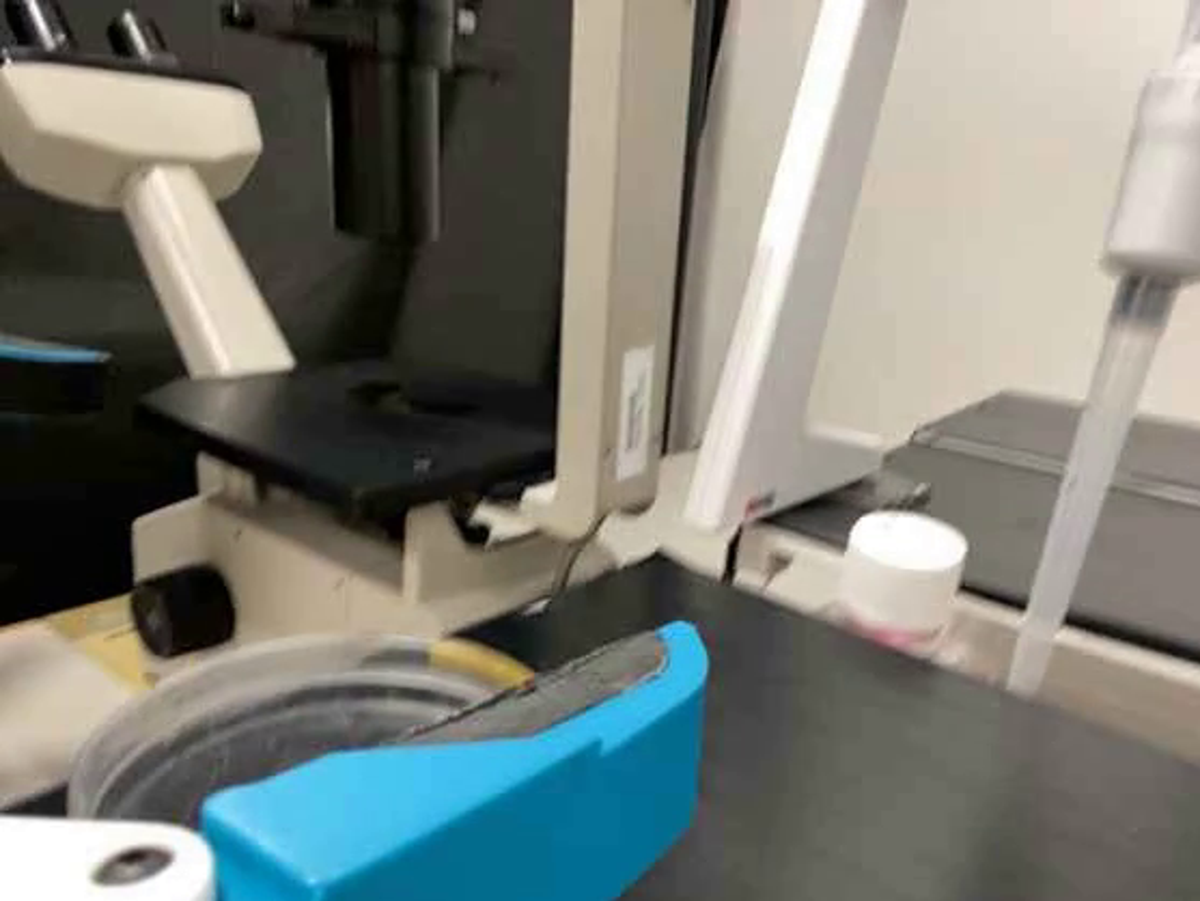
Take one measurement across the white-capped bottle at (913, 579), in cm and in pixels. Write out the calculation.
True size ≈ 3.9 cm
Endpoints: (843, 560), (955, 591)
Apparent size = √((955 - 843)² + (591 - 560)²) = 116 px
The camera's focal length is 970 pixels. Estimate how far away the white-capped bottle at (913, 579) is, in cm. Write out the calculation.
Distance from the camera = focal length × true size / apparent size = 970 × 3.9 / 116 = 32.6 cm
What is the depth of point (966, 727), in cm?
27.5
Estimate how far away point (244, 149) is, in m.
0.67
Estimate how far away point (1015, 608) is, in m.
0.40
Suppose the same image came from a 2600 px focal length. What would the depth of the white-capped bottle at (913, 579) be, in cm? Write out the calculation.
Distance from the camera = focal length × true size / apparent size = 2600 × 3.9 / 116 = 87.4 cm
